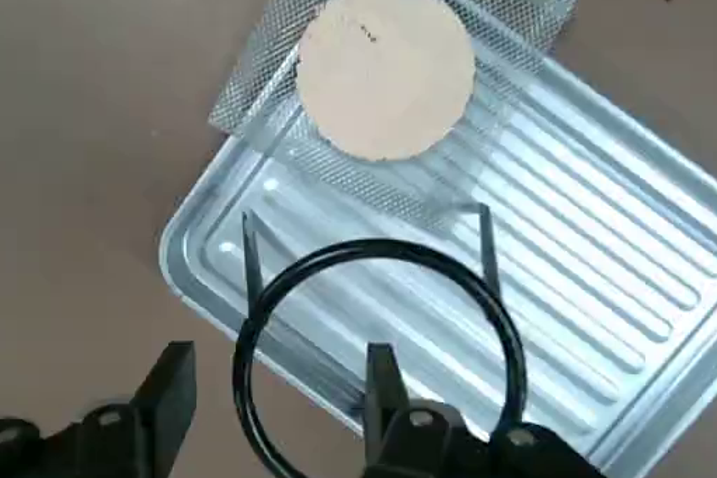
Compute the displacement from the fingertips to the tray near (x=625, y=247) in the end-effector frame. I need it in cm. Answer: Right: 15.9 centimeters, up: 1.0 centimeters, forward: 11.1 centimeters.
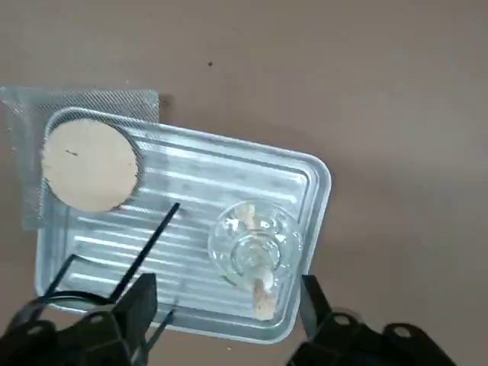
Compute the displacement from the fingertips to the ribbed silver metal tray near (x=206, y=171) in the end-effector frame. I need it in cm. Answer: Left: 3.0 centimeters, up: 4.9 centimeters, forward: 12.6 centimeters.
